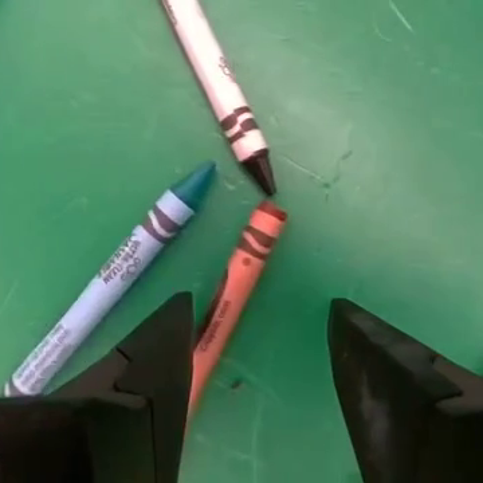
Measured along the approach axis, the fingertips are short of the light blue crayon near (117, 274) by 8 mm.
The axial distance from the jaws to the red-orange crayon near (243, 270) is 9 mm.
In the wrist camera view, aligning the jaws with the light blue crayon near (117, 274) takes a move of 38 mm to the left and 8 mm up.
